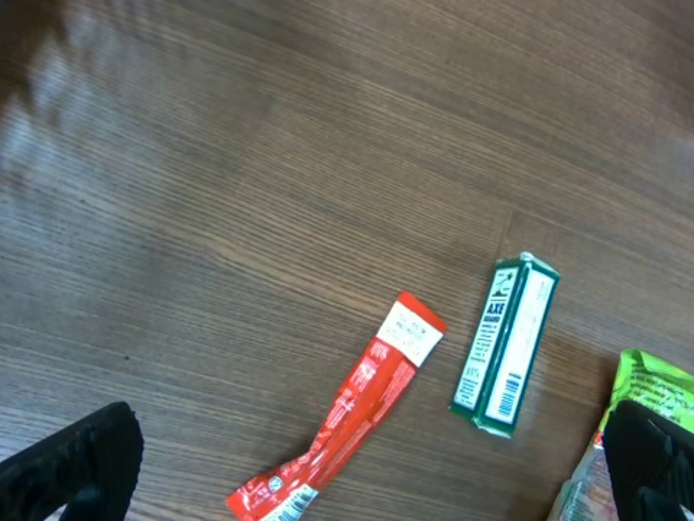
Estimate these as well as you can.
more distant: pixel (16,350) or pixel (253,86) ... Pixel (253,86).
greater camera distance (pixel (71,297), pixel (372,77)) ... Pixel (372,77).
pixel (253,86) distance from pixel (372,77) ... 2.8 inches.
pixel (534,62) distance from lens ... 12.4 inches.
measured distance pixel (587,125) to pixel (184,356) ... 11.8 inches.
